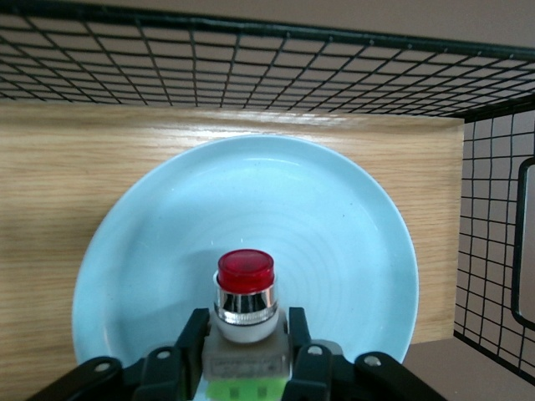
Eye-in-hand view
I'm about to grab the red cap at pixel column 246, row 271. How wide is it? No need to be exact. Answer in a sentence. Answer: The red cap at pixel column 246, row 271 has a width of 0.02 meters.
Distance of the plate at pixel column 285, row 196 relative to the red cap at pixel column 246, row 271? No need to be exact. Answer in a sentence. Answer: distance from the red cap at pixel column 246, row 271 to the plate at pixel column 285, row 196 is roughly 0.06 meters
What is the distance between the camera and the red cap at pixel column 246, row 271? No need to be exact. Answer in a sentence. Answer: From the lens, the red cap at pixel column 246, row 271 is about 0.13 meters away.
